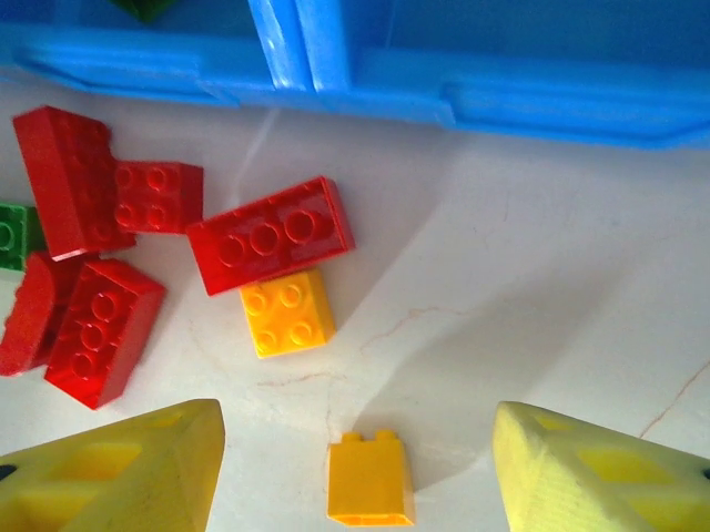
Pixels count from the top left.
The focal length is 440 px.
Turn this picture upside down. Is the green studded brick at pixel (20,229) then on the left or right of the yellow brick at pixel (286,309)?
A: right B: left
A: right
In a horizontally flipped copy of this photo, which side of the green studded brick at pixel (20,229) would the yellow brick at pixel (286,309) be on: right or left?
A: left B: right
A: left
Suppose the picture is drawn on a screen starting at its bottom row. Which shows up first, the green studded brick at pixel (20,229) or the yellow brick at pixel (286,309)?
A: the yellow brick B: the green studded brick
A: the yellow brick
